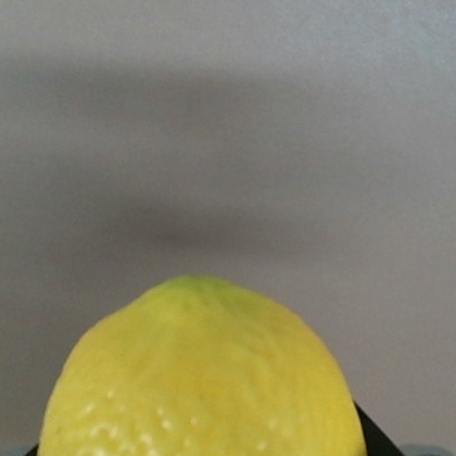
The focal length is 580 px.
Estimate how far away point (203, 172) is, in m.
0.37
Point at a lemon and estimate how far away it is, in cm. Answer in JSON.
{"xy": [201, 419], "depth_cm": 10.0}
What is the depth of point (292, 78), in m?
0.36
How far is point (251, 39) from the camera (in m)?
0.35
